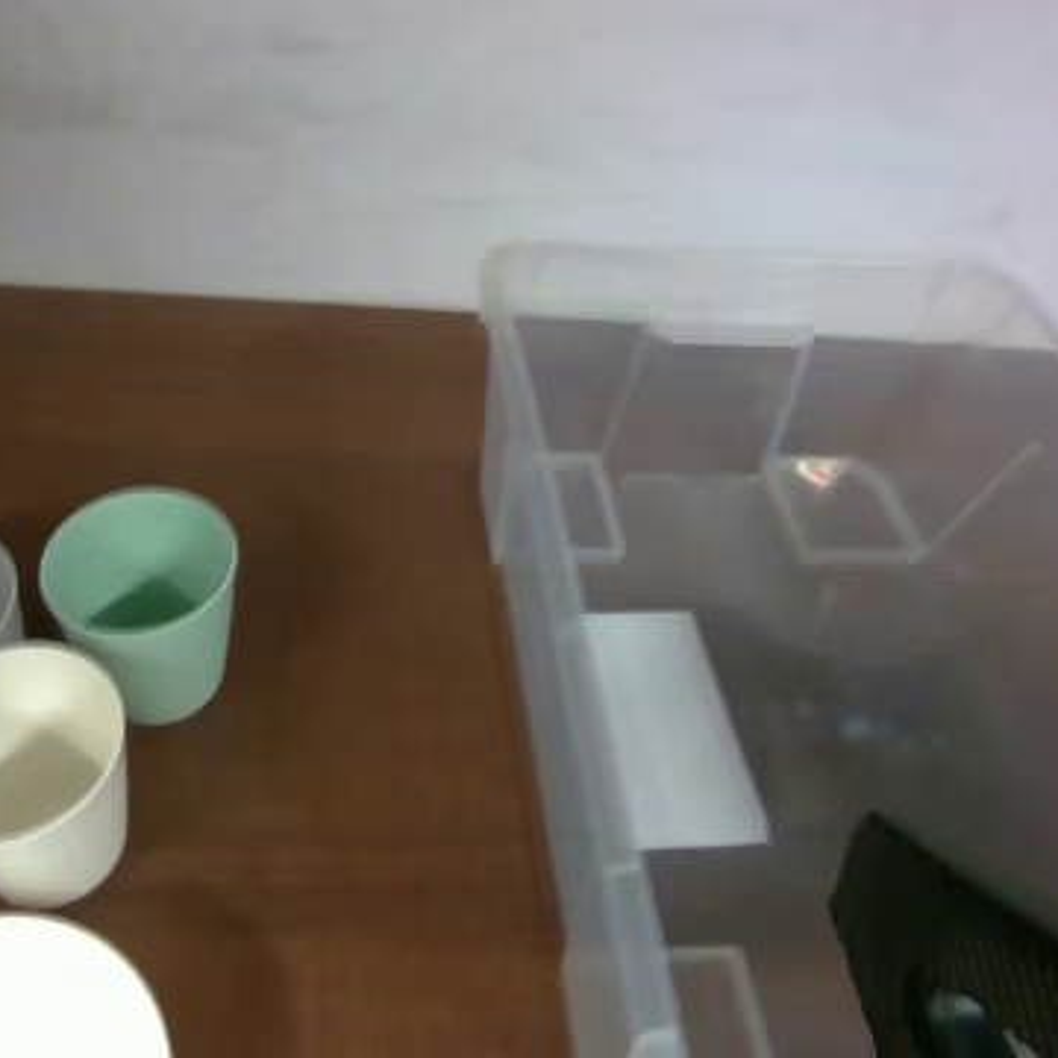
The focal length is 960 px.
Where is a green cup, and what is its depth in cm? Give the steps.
Pixel: (139, 559)
Opposite edges: (139, 489), (139, 721)
Span in pixels = 721 - 489 = 232 px
Physical span ≈ 9.9 cm
Distance from the camera = focal length * physical span / span in pixels = 960 * 9.9 / 232 = 41.0 cm
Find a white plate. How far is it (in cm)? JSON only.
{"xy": [33, 988], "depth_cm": 32.2}
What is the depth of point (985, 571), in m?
0.484
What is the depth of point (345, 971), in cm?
36.0
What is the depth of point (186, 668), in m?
0.389
